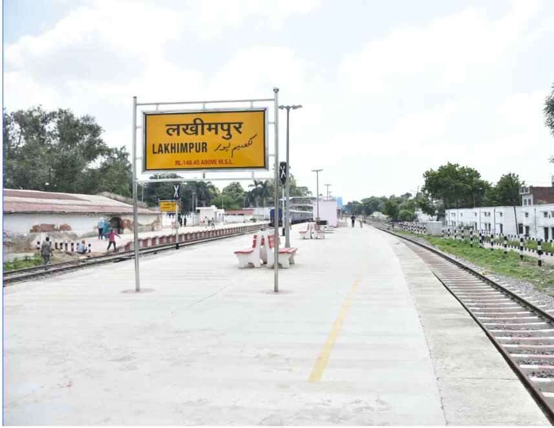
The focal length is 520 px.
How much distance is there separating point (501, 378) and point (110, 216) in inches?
1576

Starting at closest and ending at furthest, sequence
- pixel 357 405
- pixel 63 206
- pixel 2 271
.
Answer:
pixel 2 271
pixel 357 405
pixel 63 206

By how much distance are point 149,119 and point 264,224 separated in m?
65.4

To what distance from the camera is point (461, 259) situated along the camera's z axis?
23.5 m

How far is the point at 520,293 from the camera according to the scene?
42.2 ft

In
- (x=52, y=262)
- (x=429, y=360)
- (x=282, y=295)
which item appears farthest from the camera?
(x=52, y=262)

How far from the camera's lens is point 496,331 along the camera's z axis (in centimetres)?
865

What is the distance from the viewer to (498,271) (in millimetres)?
18812

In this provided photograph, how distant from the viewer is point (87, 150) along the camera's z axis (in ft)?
237

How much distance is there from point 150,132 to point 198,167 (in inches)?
58.6

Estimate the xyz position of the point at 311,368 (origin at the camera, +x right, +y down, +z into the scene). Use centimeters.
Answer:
(41, 186, 628)

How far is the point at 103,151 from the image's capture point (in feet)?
243

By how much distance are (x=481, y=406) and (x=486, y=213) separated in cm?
7066

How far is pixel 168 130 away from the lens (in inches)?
500

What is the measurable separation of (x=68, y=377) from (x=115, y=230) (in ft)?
130

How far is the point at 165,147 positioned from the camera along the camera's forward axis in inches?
500

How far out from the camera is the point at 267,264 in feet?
59.8

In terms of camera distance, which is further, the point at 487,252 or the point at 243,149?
the point at 487,252

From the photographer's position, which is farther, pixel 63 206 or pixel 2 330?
pixel 63 206

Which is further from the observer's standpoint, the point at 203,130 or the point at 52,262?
the point at 52,262

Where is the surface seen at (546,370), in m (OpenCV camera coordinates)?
(3.33, 1.93, 6.44)

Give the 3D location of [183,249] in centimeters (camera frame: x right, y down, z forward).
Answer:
(-516, 199, 2886)

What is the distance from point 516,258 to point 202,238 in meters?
23.7
